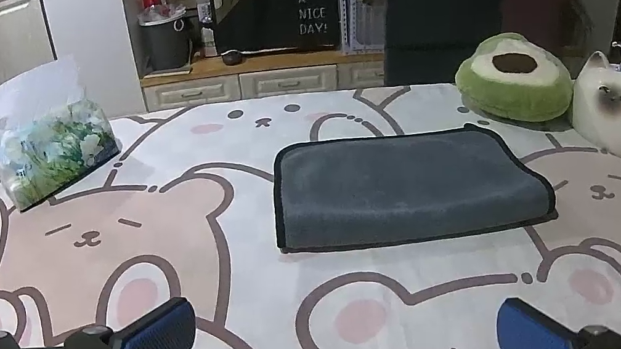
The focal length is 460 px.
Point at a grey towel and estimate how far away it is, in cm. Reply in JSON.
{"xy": [406, 185], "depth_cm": 51.3}
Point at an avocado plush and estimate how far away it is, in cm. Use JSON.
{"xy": [514, 77], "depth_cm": 60.0}
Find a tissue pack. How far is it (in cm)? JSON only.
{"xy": [52, 145], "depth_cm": 52.8}
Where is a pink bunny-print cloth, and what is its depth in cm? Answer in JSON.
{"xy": [151, 239], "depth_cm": 47.0}
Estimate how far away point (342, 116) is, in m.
0.67
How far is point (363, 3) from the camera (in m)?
2.04
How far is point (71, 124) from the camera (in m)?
0.55
